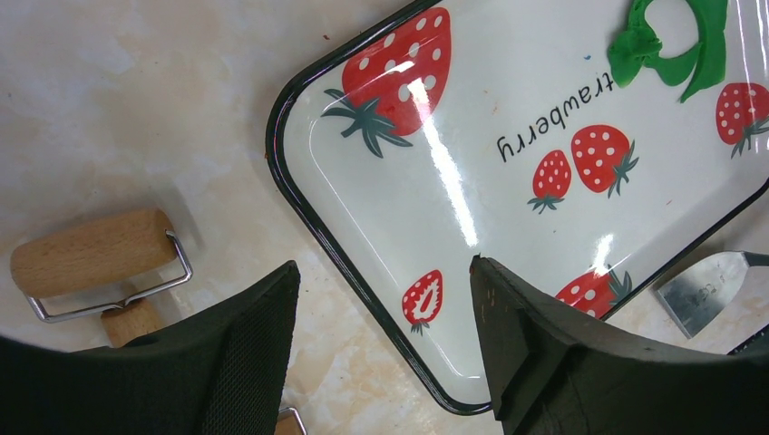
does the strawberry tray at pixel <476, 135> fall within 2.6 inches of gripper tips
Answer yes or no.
No
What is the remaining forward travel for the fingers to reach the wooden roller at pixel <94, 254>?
About 1.2 centimeters
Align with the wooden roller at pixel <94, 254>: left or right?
Left
